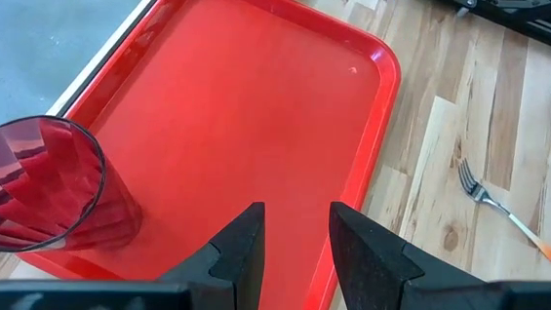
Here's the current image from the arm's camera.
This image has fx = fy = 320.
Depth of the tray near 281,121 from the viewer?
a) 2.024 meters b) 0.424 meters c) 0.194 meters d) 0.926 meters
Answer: b
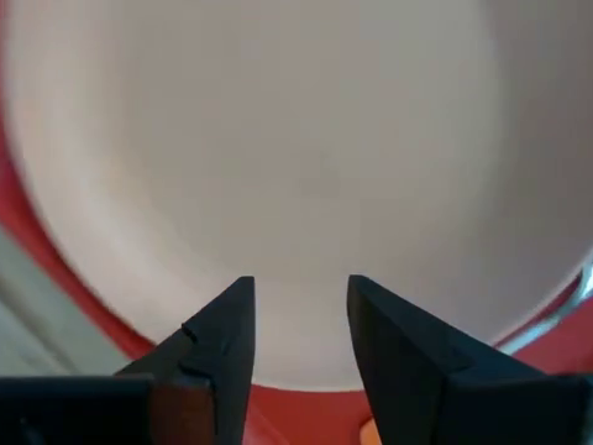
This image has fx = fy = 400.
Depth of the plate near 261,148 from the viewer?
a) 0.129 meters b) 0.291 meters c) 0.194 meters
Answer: c
